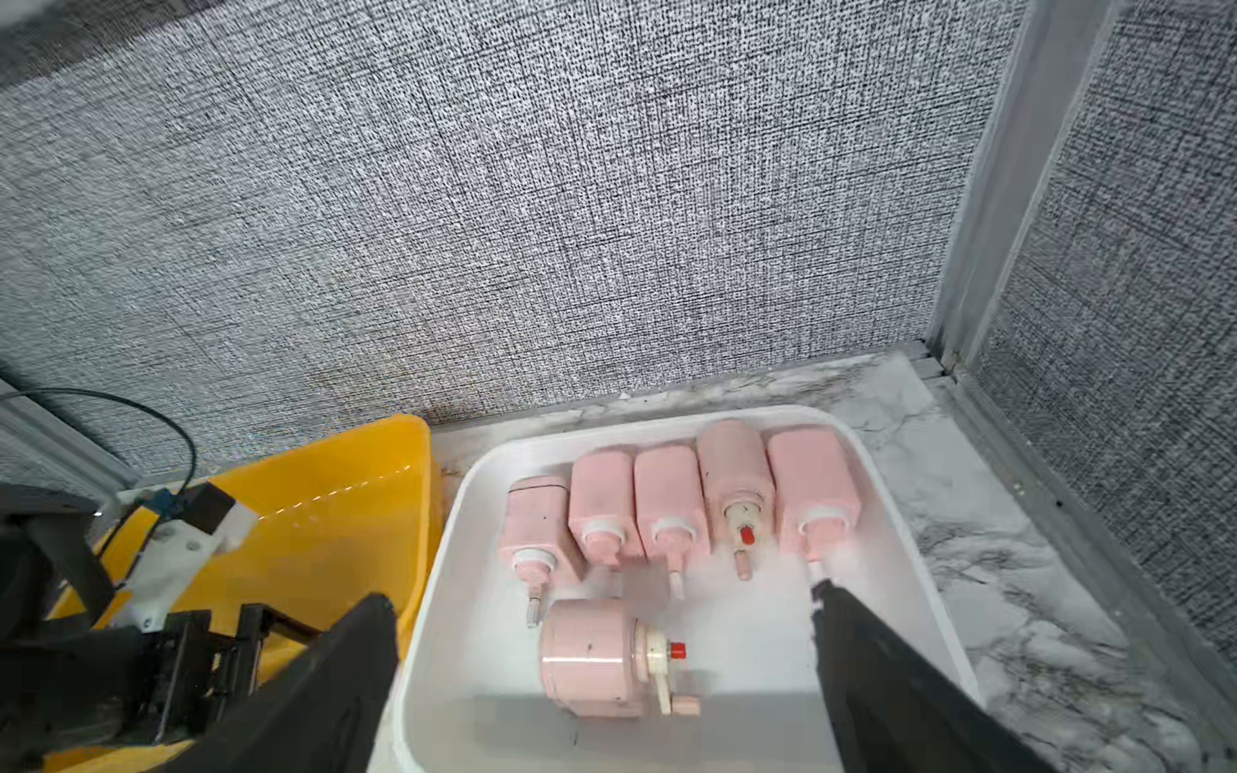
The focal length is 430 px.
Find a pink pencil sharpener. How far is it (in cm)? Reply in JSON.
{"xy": [538, 549], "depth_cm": 34.2}
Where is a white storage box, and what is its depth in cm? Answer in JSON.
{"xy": [479, 717], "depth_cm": 33.4}
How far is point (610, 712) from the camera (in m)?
0.289
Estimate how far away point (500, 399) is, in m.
0.599
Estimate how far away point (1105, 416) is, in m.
0.361
